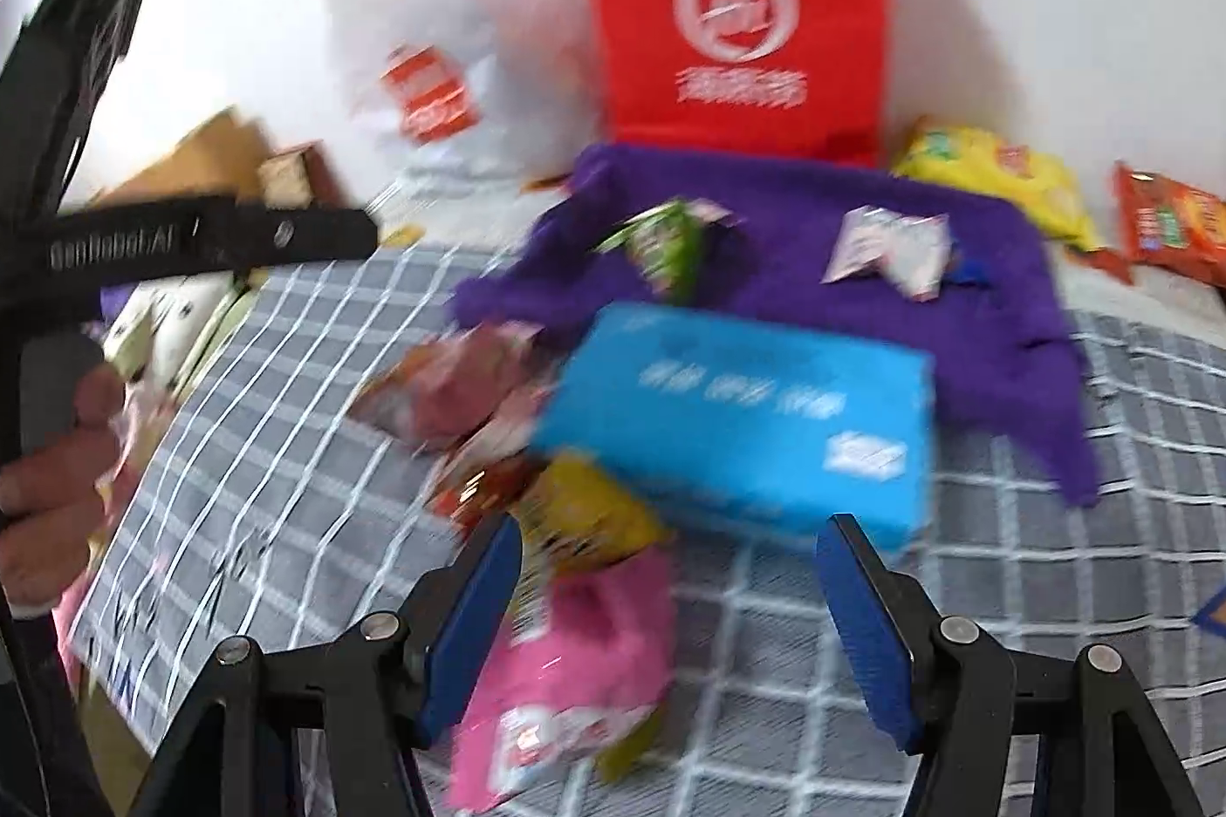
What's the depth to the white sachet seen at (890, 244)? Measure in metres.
About 0.317 m.
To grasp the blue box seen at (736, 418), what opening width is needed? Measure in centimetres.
About 9.0 cm.
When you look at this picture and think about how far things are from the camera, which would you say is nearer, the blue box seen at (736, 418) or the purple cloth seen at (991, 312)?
The blue box.
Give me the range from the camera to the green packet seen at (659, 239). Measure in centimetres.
About 30.6 cm.
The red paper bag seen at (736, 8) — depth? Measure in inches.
About 12.7 in.
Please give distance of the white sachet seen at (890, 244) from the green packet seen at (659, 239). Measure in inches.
About 5.8 in.
